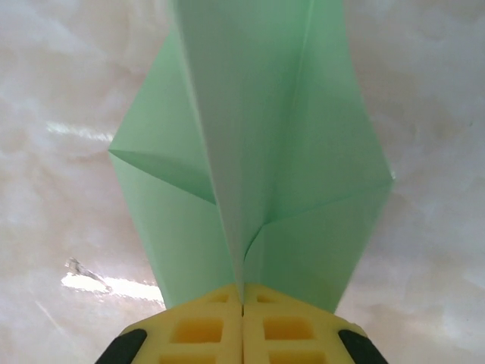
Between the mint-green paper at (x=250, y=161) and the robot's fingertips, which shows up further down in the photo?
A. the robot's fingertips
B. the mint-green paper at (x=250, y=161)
A
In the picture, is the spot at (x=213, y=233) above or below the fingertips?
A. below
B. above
B
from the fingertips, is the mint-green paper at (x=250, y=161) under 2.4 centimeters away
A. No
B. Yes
A
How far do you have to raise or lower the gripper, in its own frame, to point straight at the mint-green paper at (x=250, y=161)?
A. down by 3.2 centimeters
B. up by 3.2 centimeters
B
